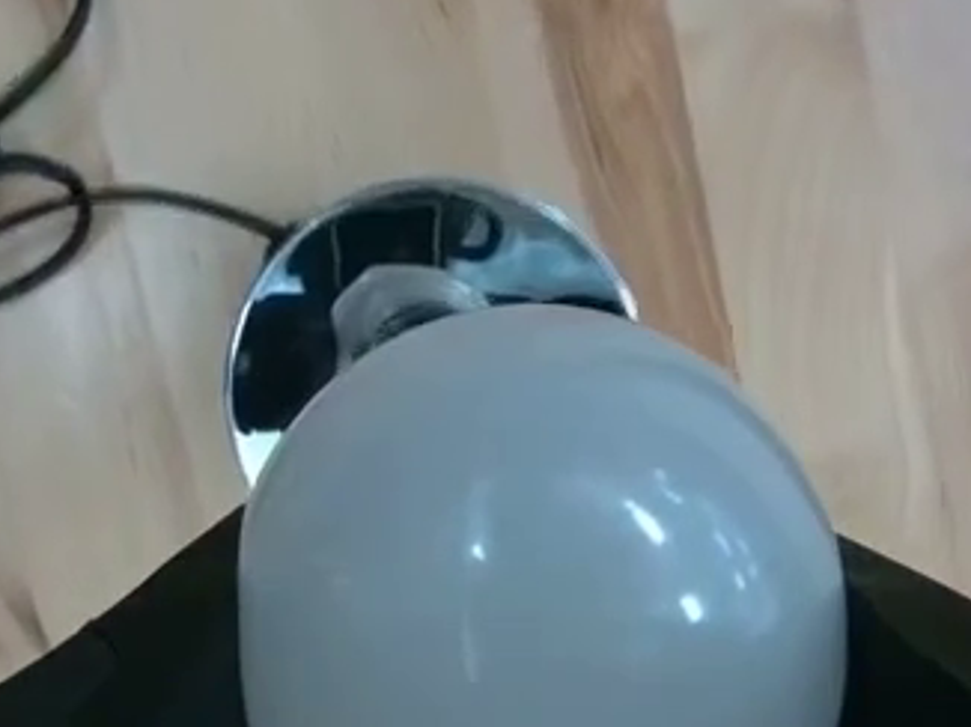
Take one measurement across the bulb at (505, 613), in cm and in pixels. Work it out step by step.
Real size ~ 4.9 cm
Edge pixels: (242, 613), (841, 613)
Apparent size = 841 - 242 = 599 px
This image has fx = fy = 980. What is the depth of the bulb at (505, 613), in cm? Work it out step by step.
Depth = focal length * real size / apparent size = 980 * 4.9 / 599 = 8.0 cm
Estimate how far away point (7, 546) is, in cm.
23.8
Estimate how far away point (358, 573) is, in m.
0.077
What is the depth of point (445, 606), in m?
0.076
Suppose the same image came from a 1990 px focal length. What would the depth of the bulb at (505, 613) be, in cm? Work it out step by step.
Depth = focal length * real size / apparent size = 1990 * 4.9 / 599 = 16.3 cm
